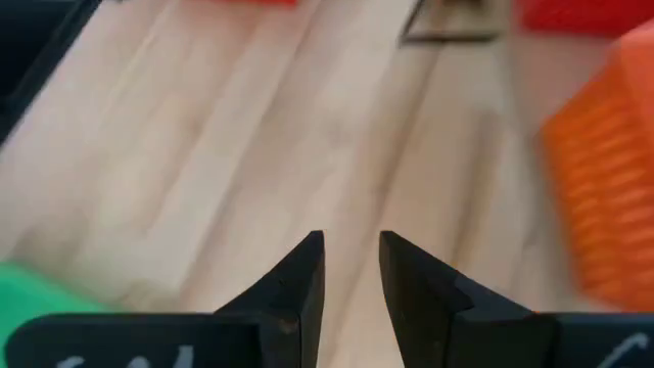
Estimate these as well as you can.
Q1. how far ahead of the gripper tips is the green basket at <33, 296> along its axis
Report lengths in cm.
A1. 11.8 centimetres

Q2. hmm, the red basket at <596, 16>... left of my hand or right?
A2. right

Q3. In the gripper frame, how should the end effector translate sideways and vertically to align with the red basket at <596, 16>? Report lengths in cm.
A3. right by 28.6 centimetres; up by 10.4 centimetres

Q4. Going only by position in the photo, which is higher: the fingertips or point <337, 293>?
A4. the fingertips

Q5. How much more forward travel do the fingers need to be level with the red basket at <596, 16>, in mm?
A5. 309 millimetres

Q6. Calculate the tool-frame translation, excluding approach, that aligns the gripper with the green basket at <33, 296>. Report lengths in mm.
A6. left by 245 millimetres; down by 119 millimetres

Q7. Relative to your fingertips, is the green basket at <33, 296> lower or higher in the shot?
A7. lower

